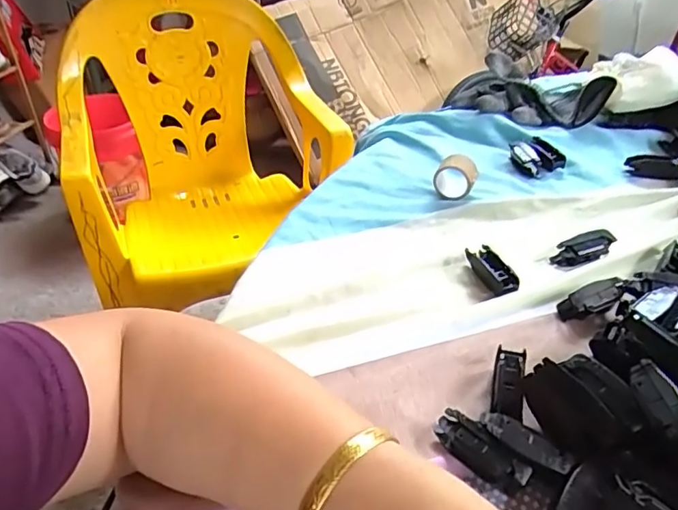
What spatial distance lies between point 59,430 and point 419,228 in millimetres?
300

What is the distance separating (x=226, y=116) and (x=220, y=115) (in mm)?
27

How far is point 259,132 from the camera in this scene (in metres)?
2.29

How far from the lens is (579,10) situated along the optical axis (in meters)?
2.03

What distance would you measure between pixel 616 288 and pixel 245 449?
0.881ft

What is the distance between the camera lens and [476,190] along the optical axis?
47.8cm

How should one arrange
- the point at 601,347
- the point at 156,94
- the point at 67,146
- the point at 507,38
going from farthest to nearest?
the point at 507,38, the point at 156,94, the point at 67,146, the point at 601,347

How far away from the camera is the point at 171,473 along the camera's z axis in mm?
248

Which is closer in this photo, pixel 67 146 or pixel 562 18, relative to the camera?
pixel 67 146

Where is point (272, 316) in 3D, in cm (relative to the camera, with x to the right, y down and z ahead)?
(-4.5, 4.2, 36.9)

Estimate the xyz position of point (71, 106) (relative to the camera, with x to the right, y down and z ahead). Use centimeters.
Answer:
(-58.6, -32.5, 117.3)

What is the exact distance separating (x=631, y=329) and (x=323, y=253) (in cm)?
21.5

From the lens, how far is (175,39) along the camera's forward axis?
1.33 metres

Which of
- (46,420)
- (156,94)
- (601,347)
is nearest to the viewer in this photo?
(46,420)

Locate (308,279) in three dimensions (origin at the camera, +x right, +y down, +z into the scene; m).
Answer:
(-0.022, 0.018, 0.389)

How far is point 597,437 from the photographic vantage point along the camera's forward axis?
0.26 m

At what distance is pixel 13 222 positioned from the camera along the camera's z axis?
2065 millimetres

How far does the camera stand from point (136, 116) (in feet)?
4.45

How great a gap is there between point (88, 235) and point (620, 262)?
0.94 metres

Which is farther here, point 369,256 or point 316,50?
point 316,50

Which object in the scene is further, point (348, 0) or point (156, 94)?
point (348, 0)

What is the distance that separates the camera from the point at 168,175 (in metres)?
1.41

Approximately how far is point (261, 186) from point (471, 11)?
1.31 m
